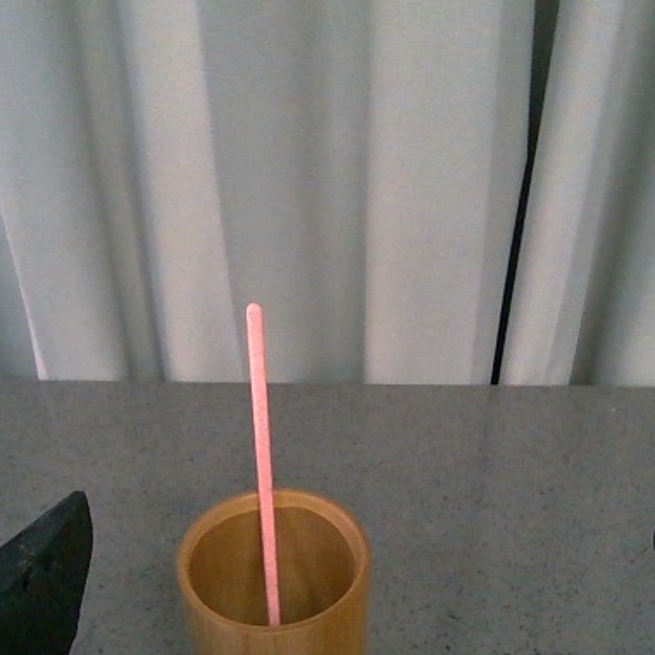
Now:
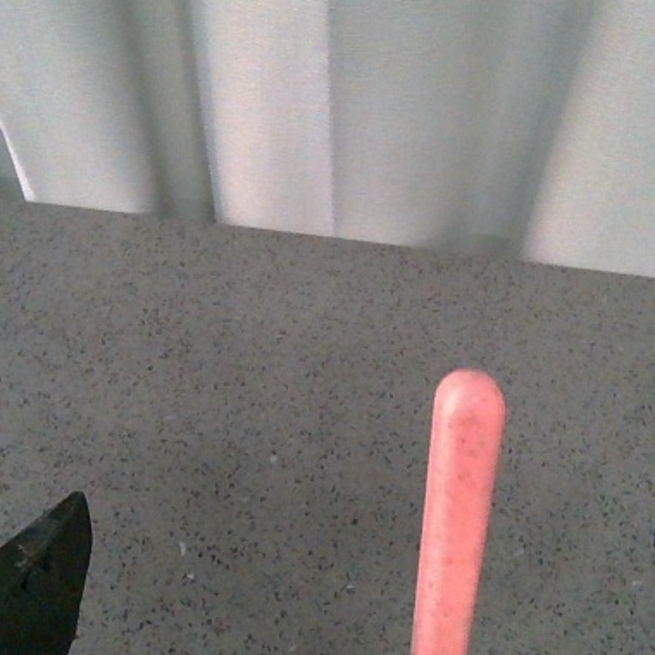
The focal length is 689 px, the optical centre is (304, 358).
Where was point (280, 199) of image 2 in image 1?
[208, 361]
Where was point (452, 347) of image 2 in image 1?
[319, 430]
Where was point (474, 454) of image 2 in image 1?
[259, 322]
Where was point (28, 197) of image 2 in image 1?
[42, 377]
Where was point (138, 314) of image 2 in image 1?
[122, 432]
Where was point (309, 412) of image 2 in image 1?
[234, 470]
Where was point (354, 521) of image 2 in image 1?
hidden
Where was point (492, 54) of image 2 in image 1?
[321, 267]
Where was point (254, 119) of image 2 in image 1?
[189, 313]
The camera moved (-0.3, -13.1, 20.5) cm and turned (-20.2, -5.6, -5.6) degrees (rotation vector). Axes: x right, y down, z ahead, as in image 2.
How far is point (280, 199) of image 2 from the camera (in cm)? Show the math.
Match in image 1: (208, 361)
Lens distortion: small
Corrected for the turn = (208, 361) rotated by (20.2, 5.6, 5.6) degrees = (285, 102)
Disparity in y = 102 − 199 = -97 px
Pixels from centre = 102 − 358 = -256 px
Depth = (focal length × move down − pixels from centre × move ahead) ÷ disparity = (689 × (-13.1) − (-256) × 20.5) ÷ (-97) = (-9025.9 − (-5248)) ÷ (-97) = -3777.9 ÷ (-97) = 38.9 cm
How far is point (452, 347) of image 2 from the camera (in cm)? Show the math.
Match in image 1: (319, 430)
Lens distortion: small
Corrected for the turn = (319, 430) rotated by (20.2, 5.6, 5.6) degrees = (393, 188)
Disparity in y = 188 − 347 = -159 px
Pixels from centre = 188 − 358 = -170 px
Depth = (focal length × move down − pixels from centre × move ahead) ÷ disparity = (689 × (-13.1) − (-170) × 20.5) ÷ (-159) = (-9025.9 − (-3485)) ÷ (-159) = -5540.9 ÷ (-159) = 34.8 cm
